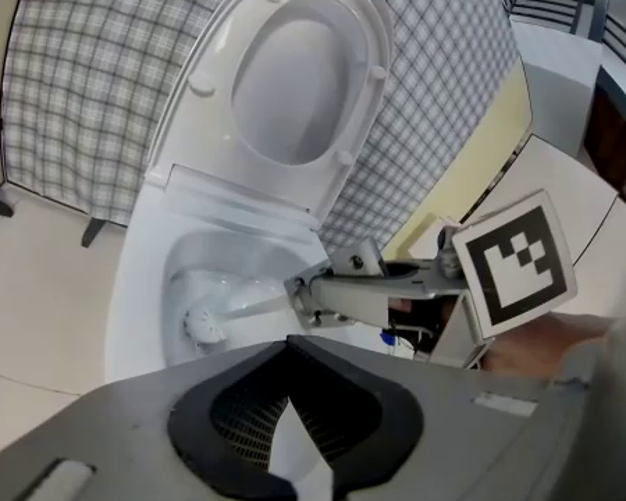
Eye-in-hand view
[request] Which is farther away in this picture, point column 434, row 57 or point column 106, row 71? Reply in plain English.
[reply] Of the two, point column 434, row 57 and point column 106, row 71, the farther is point column 434, row 57.
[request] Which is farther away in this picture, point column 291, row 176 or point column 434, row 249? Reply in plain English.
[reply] Of the two, point column 291, row 176 and point column 434, row 249, the farther is point column 434, row 249.
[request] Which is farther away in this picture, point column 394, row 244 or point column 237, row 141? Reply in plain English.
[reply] Of the two, point column 394, row 244 and point column 237, row 141, the farther is point column 394, row 244.
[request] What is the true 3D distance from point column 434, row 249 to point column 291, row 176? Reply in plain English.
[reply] As the crow flies, point column 434, row 249 to point column 291, row 176 is 1107 millimetres.
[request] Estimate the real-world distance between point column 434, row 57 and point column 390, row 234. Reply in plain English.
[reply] The real-world distance between point column 434, row 57 and point column 390, row 234 is approximately 918 millimetres.
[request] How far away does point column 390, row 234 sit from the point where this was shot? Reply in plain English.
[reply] Relative to the camera, point column 390, row 234 sits at a depth of 1255 millimetres.
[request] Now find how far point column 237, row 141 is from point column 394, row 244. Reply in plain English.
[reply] The vector from point column 394, row 244 to point column 237, row 141 has a length of 1250 millimetres.
